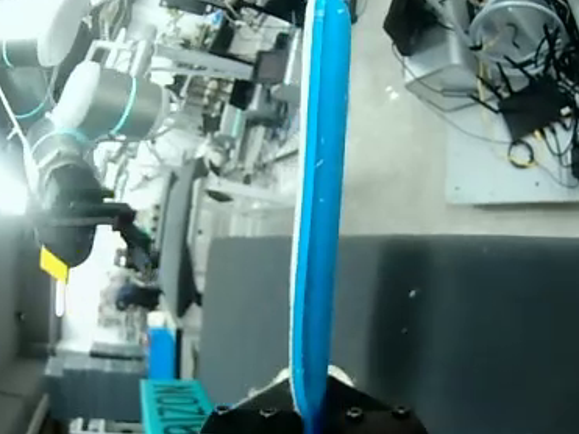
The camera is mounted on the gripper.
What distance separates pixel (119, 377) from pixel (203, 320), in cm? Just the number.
128.7
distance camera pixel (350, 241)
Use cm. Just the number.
30.4
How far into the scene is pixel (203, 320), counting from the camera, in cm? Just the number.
79.0
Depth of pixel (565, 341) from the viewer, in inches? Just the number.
4.5
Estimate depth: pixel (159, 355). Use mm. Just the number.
1447
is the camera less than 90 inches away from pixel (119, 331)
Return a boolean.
False
